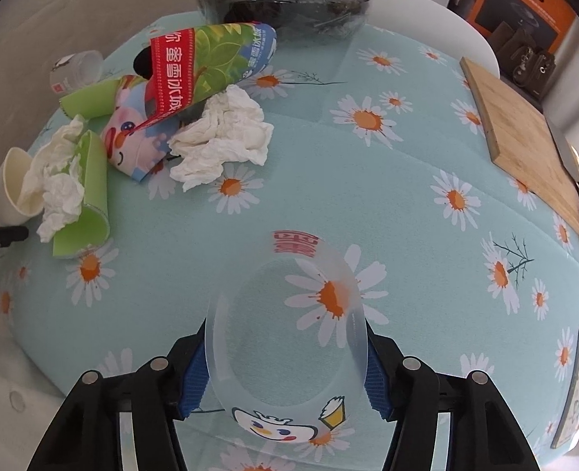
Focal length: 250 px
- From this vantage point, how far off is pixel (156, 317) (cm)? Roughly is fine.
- 14 cm
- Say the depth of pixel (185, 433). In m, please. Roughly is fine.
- 0.11 m
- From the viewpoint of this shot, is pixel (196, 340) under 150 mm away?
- yes
